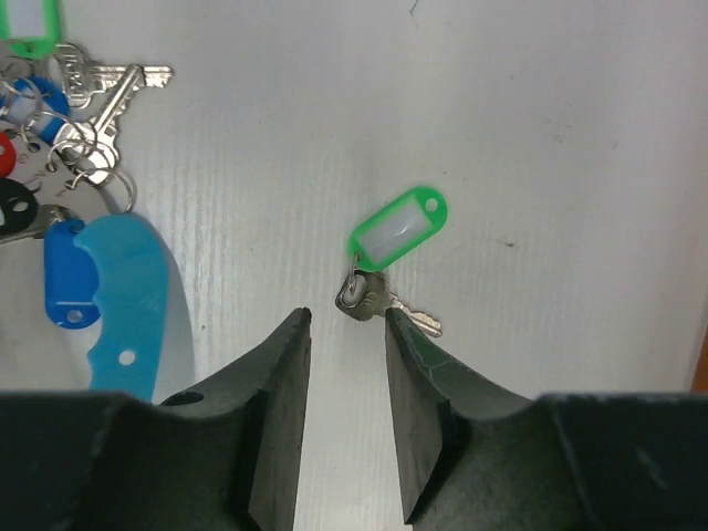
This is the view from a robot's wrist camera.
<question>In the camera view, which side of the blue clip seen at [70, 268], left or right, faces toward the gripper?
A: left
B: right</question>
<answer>B</answer>
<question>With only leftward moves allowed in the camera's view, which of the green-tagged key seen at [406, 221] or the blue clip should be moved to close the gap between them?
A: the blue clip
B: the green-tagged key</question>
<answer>B</answer>
